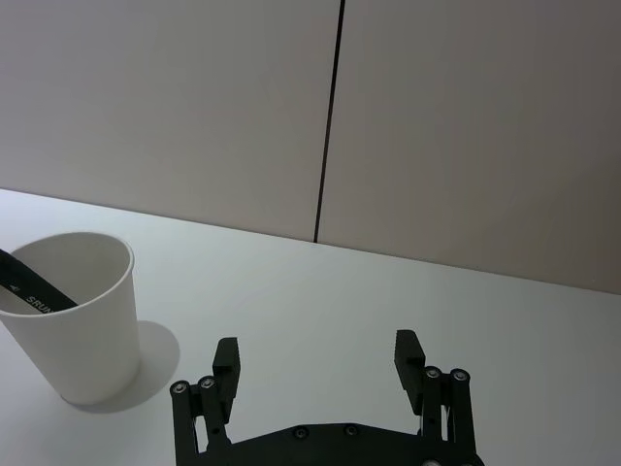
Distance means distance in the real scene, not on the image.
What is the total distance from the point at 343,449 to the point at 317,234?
1.255ft

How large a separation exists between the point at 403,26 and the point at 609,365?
0.381 meters

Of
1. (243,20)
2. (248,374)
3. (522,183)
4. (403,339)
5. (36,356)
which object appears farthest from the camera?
(522,183)

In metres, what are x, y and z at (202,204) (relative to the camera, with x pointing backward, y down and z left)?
(-0.494, -0.038, 0.137)

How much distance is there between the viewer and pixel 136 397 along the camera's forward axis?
308mm

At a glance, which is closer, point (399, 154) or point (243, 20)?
point (243, 20)

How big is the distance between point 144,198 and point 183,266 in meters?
0.130

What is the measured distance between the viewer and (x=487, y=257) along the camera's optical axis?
1.502 feet

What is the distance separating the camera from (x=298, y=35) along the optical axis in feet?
1.188

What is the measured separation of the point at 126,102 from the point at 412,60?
0.316m

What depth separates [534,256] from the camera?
0.444 metres

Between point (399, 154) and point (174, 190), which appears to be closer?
point (399, 154)

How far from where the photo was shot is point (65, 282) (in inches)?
11.70

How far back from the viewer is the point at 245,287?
16.54 inches

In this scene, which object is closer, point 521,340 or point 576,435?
point 576,435

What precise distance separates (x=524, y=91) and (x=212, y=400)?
36.8 centimetres

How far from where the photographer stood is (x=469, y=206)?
0.425 metres

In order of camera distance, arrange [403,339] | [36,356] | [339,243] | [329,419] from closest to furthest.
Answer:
1. [403,339]
2. [36,356]
3. [329,419]
4. [339,243]

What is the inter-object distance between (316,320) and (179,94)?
28.5cm

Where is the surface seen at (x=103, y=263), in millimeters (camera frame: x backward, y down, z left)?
(-301, 24, 162)

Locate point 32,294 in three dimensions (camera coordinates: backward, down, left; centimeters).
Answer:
(-25.6, 4.1, 18.6)

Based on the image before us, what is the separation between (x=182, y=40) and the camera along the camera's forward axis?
0.384 m

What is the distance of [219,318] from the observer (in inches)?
15.09
